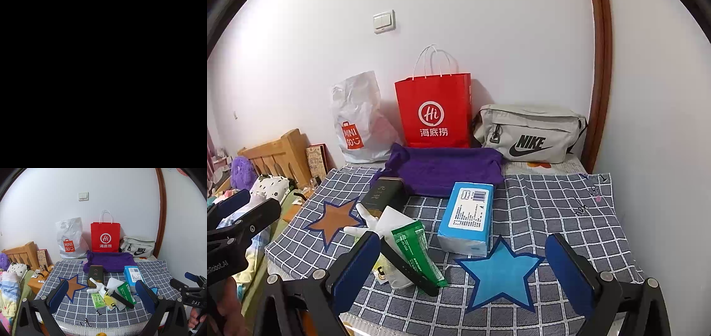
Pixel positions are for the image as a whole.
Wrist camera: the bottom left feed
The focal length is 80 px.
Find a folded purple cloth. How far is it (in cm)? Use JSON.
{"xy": [110, 261], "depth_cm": 61.2}
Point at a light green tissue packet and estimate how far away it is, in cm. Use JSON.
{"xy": [98, 299], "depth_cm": 30.4}
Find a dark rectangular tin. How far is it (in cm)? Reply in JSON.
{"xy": [95, 274], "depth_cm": 40.3}
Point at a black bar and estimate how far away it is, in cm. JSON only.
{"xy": [121, 299], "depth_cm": 28.9}
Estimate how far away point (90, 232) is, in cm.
70.1
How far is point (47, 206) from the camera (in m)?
0.525
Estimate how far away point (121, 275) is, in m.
0.483
